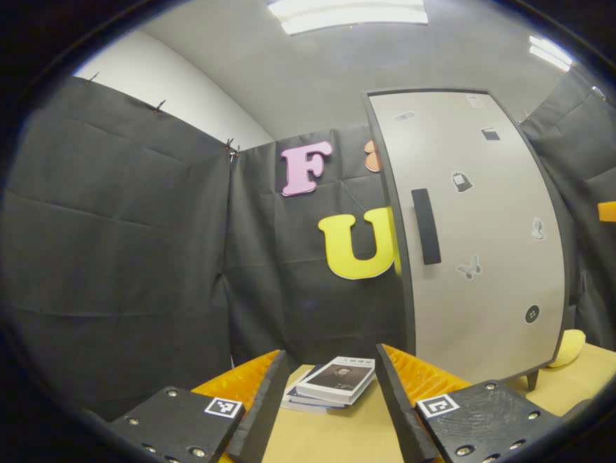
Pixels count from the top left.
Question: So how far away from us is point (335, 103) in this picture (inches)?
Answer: About 83.9 inches

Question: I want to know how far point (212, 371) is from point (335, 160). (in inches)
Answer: About 52.8 inches

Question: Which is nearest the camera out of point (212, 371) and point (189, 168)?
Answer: Point (212, 371)

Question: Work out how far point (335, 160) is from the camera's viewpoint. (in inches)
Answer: About 43.7 inches

